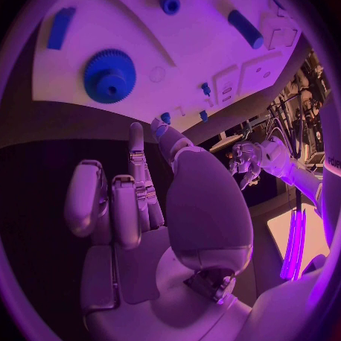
Operator: How far into the scene is the spot at pixel (176, 78), counting from the camera? Reply in plain English.
Robot: Looking through the camera, the spot at pixel (176, 78) is about 131 mm away.
Operator: Tell me if the spot at pixel (89, 92) is nearer to the camera than 40 mm.
Robot: no
Operator: How far would I have to move to get from the spot at pixel (218, 116) to the gear at (109, 75) in a straight line? Reply in plain English.
Robot: The actual distance between the spot at pixel (218, 116) and the gear at (109, 75) is close to 380 mm.
Operator: Say whether the spot at pixel (239, 99) is located less than 600 mm from the camera that shot this.
Robot: yes
Operator: How far back from the lens is the spot at pixel (218, 116)? Reply in plain English.
Robot: The spot at pixel (218, 116) appears at a camera distance of 343 mm.
Operator: depth of the gear at (109, 75)
Reply in plain English.
Robot: Looking through the camera, the gear at (109, 75) is about 68 mm away.
Operator: Is the distance from the camera to the spot at pixel (226, 70) smaller than the distance from the camera to the spot at pixel (195, 120)?
Robot: yes
Operator: Next, the distance between the spot at pixel (89, 92) and the spot at pixel (226, 70). Reply in plain English.
Robot: A string stretched from the spot at pixel (89, 92) to the spot at pixel (226, 70) would measure 212 mm.
